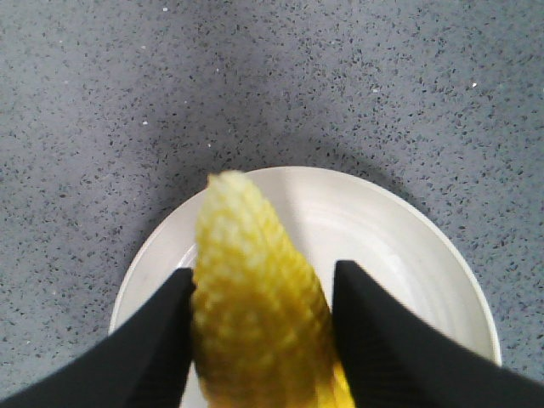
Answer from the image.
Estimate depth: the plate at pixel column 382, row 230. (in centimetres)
About 22.7cm.

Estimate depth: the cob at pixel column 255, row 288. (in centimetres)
About 9.7cm.

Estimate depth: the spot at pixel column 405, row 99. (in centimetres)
About 25.7cm.

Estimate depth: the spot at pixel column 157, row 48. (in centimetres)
About 28.4cm.

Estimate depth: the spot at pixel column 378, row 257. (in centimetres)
About 22.8cm.

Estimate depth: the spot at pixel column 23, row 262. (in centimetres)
About 27.4cm.

